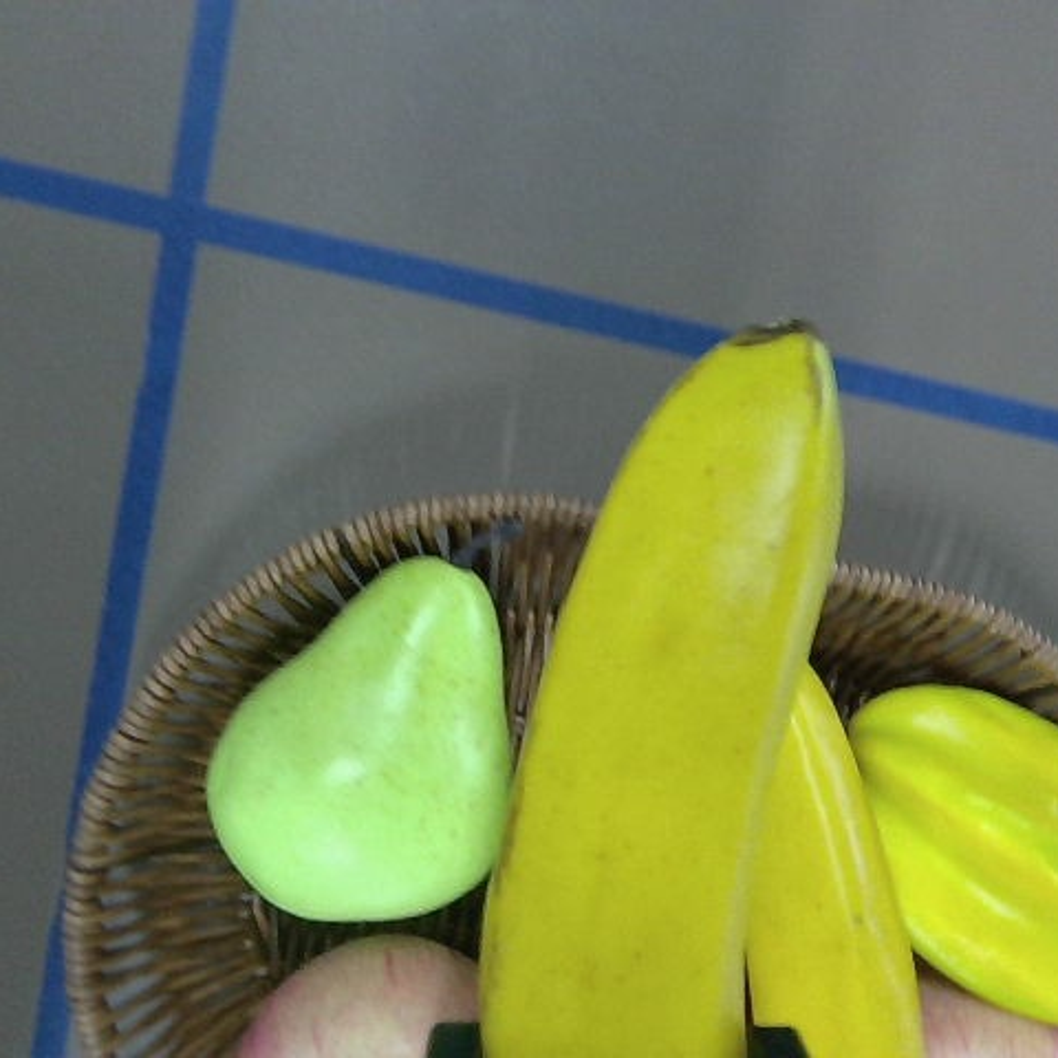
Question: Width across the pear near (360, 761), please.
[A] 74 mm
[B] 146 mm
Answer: [A] 74 mm

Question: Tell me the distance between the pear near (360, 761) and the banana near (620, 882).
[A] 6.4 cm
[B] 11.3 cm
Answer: [B] 11.3 cm

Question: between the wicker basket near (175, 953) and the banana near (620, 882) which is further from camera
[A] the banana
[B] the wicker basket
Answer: [B] the wicker basket

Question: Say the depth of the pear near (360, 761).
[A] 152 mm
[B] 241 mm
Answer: [B] 241 mm

